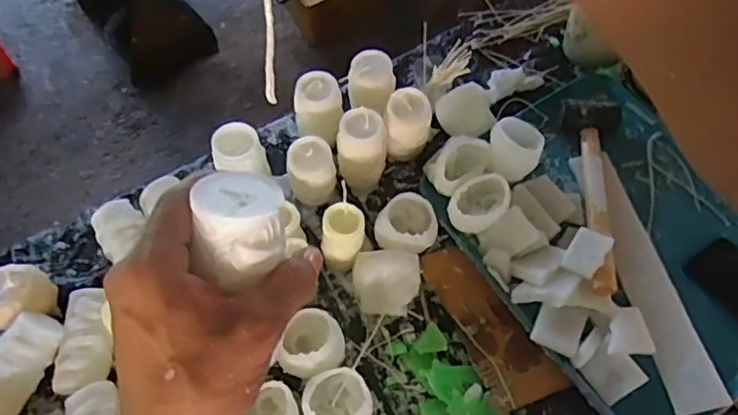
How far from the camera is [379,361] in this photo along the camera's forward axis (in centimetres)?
76.4

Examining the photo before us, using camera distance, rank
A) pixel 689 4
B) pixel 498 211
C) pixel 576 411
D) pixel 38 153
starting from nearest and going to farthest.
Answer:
pixel 689 4, pixel 576 411, pixel 498 211, pixel 38 153

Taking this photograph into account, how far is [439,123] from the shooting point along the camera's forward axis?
2.998 ft

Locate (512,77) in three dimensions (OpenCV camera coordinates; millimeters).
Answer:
(229, -206, 974)

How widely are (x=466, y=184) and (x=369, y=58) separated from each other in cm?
22.4

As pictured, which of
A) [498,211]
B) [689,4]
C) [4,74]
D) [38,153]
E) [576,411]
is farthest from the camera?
[4,74]

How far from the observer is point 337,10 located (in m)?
1.987

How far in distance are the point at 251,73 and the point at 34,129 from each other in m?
0.726

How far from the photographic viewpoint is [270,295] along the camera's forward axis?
0.304m

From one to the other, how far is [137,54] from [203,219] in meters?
1.881

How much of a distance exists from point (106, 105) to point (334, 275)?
1.458m

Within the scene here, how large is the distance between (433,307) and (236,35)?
173.1 centimetres

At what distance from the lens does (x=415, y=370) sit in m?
0.746

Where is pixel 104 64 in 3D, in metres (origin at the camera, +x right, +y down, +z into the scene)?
(-0.881, -0.476, 2.039)

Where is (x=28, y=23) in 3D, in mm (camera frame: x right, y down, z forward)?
(-1322, -714, 2372)

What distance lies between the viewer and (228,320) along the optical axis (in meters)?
0.289

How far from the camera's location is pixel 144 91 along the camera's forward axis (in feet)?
6.535

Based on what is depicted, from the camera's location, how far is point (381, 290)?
761 millimetres

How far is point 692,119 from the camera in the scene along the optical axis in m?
0.283

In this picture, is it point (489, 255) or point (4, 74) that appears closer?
point (489, 255)

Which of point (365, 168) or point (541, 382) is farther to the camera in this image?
point (365, 168)

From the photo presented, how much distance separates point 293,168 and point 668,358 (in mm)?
507

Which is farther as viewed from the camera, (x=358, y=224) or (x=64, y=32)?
(x=64, y=32)
